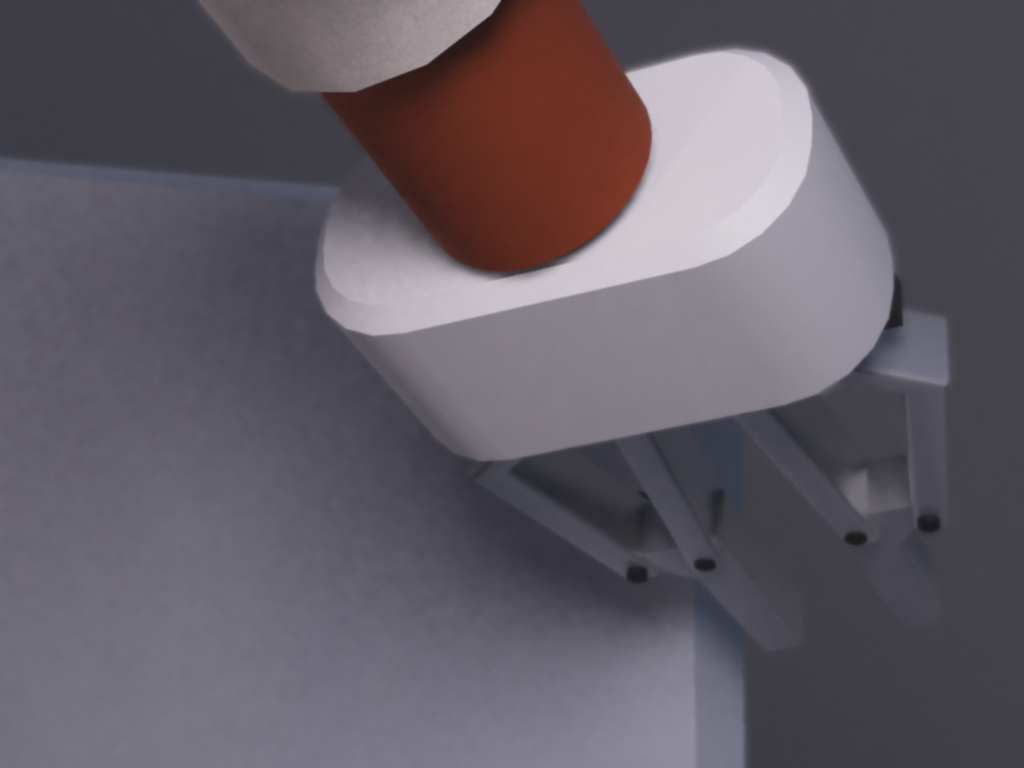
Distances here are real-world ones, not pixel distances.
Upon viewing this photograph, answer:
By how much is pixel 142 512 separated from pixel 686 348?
28.0 cm

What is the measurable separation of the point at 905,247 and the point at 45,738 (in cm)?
204.9

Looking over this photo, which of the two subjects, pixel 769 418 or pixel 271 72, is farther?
pixel 769 418

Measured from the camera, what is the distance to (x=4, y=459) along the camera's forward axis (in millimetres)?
692

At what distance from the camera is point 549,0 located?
1.233ft

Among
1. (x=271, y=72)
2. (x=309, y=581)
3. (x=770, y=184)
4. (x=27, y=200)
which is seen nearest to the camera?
(x=271, y=72)

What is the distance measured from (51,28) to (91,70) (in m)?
0.097

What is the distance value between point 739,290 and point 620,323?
0.85 inches

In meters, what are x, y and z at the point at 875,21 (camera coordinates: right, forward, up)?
(0.389, 2.630, 0.388)

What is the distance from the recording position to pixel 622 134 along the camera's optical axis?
396mm

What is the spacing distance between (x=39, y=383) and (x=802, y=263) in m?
0.327

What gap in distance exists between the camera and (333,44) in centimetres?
35.3

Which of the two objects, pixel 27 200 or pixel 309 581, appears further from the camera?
pixel 27 200

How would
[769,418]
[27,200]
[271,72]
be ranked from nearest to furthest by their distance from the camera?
[271,72], [769,418], [27,200]

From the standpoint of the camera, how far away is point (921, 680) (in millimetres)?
2752

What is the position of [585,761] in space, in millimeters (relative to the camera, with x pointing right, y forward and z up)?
(17, 578, -89)

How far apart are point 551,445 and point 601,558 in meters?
0.067

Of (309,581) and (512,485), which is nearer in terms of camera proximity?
(512,485)

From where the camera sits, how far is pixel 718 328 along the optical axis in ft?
1.341

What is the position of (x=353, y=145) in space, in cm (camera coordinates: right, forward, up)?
(-20.3, 314.9, 30.6)

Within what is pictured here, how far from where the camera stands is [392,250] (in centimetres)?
42.3

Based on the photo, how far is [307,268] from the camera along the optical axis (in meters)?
0.604

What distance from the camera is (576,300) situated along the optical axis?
40.5cm
